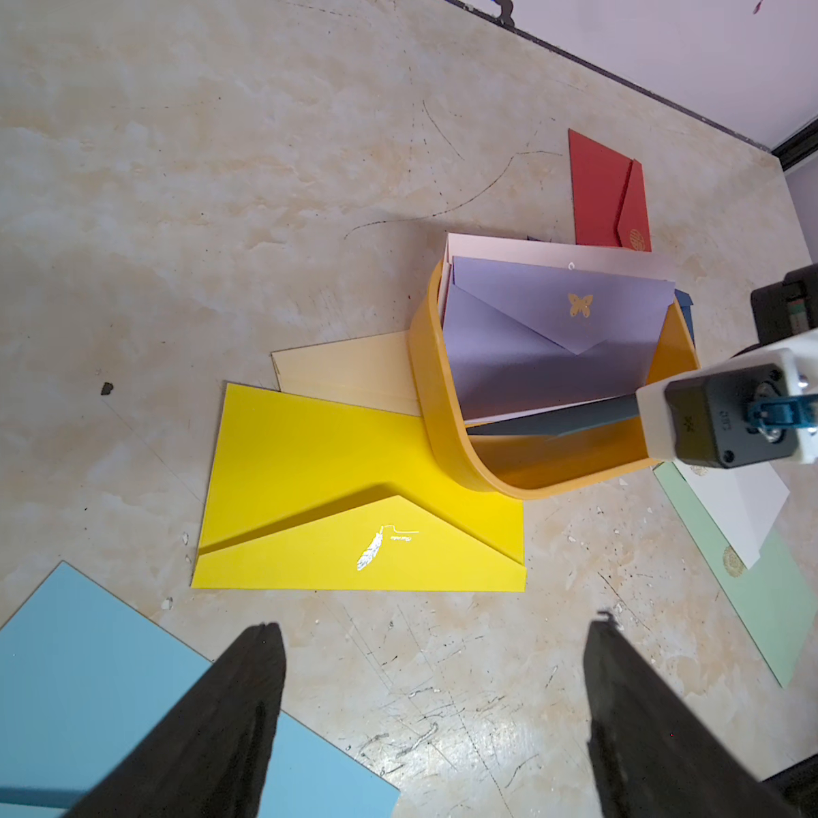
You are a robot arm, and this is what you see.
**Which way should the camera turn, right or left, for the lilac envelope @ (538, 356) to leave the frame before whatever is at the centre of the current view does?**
left

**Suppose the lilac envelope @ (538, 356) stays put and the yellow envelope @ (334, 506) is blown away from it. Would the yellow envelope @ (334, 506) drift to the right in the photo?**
no

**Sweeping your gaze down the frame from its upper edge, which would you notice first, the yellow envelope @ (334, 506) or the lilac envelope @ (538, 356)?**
the lilac envelope

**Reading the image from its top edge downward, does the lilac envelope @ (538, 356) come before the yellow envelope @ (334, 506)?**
yes

